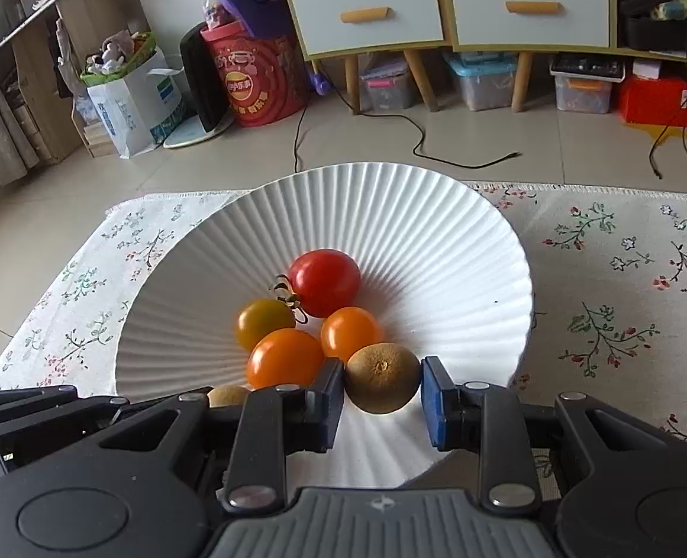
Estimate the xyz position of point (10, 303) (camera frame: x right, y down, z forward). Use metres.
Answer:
(-0.979, 0.080, 1.017)

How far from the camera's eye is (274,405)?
0.300ft

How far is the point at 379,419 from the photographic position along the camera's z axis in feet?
0.552

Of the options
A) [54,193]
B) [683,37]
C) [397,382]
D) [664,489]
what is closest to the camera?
[664,489]

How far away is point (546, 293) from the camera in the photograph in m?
0.215

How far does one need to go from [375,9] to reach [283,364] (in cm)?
94.8

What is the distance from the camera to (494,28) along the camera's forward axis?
2.692ft

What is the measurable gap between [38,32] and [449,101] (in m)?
1.877

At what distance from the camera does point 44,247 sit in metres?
1.183

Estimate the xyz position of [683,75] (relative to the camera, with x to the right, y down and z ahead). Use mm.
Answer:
(778, -472, 709)

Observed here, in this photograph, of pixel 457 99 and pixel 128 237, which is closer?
pixel 128 237

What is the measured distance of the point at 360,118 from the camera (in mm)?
1128

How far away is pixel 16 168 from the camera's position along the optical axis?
5.387 ft

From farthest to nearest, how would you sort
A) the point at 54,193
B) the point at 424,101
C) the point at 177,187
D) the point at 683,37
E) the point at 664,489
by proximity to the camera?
the point at 54,193 > the point at 177,187 > the point at 424,101 > the point at 683,37 > the point at 664,489

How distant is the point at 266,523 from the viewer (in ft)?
0.164

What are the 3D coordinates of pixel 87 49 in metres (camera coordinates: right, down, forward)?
(-0.958, -0.818, 1.247)

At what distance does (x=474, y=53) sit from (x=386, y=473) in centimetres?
107.7

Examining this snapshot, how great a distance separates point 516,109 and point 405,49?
0.311m

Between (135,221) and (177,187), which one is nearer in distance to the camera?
(135,221)

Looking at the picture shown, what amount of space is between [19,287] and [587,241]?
1.402 meters

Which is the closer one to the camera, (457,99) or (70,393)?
(70,393)

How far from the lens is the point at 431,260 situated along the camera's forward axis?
220mm

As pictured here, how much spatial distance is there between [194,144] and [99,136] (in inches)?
21.18
